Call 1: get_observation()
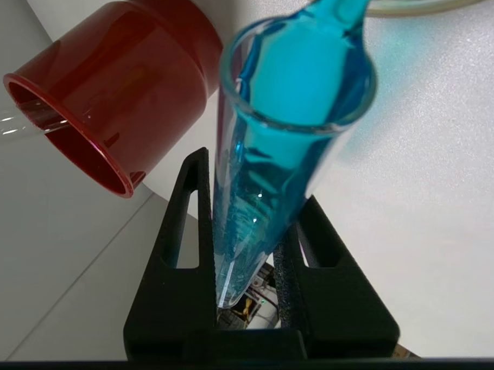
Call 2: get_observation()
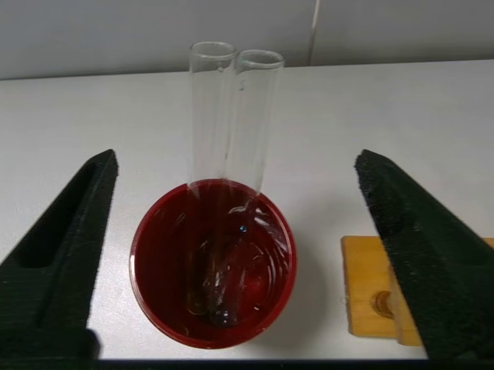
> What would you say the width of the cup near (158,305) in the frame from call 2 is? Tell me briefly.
Somewhere near 8 cm.
